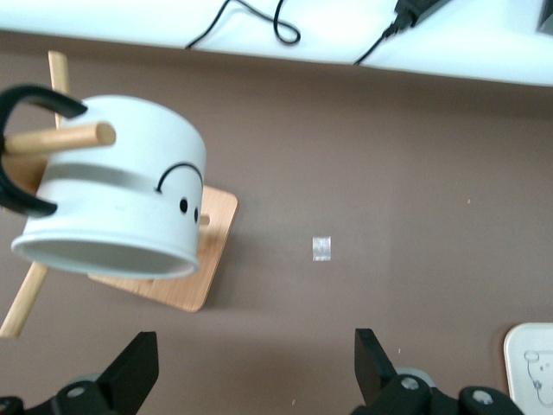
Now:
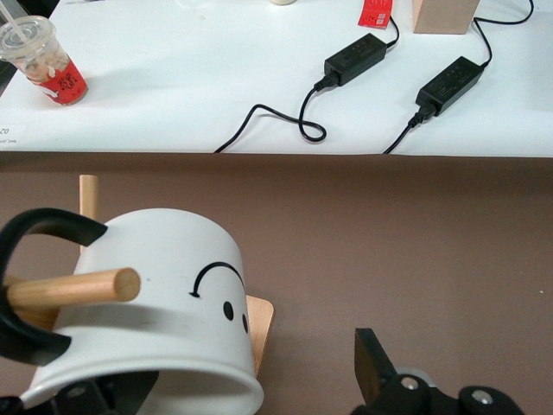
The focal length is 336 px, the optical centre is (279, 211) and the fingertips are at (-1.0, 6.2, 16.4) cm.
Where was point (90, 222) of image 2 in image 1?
[71, 101]
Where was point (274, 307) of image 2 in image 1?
[238, 200]
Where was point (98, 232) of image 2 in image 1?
[78, 110]
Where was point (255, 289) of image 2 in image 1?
[222, 183]
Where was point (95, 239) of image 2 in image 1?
[76, 116]
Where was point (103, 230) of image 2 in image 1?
[82, 110]
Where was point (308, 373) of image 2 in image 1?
[264, 257]
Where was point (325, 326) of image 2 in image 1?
[282, 219]
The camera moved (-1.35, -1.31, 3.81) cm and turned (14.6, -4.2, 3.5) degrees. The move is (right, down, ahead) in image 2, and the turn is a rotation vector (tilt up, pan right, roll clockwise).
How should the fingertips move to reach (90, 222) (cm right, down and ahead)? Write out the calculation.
Same point in image 1: (71, 101)
Lens distortion: small, but there's too little parallax to triangulate reliably
Estimated depth ≈ 14.6 cm
Right of the camera = (x - centre x) * depth / focal length = (90 - 279) * 14.6 / 336 = -8.2 cm
Down from the camera = (y - centre y) * depth / focal length = (222 - 211) * 14.6 / 336 = 0.5 cm
Offset = (right, down, depth) - fingertips = (-8.2, 0.5, 14.6) - (-1.0, 6.2, 16.4) = (-7.2, -5.7, -1.8) cm
Would closing now pinch that exact spot? no
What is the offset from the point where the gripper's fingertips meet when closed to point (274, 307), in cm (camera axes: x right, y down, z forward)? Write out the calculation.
Same point in image 1: (238, 200)
Lens distortion: small
With the camera's turn undone = (238, 200) rotated by (-14.6, 4.2, -3.5) degrees = (264, 289)
Disparity in y = 289 - 307 = -18 px
Pixels from centre = 289 - 211 = 78 px
Depth = (focal length * move down - pixels from centre * move ahead) / disparity = (336 * (-1.31) - 78 * 3.81) / (-18) = (-440.16 - 297.18) / (-18) = -737.34 / (-18) = 41.0 cm
Right of the camera = (x - centre x) * depth / focal length = (274 - 279) * 41.0 / 336 = -0.6 cm
Down from the camera = (y - centre y) * depth / focal length = (307 - 211) * 41.0 / 336 = 11.7 cm
Offset = (right, down, depth) - fingertips = (-0.6, 11.7, 41.0) - (-1.0, 6.2, 16.4) = (0.4, 5.5, 24.6) cm
Would closing now pinch that exact spot? no
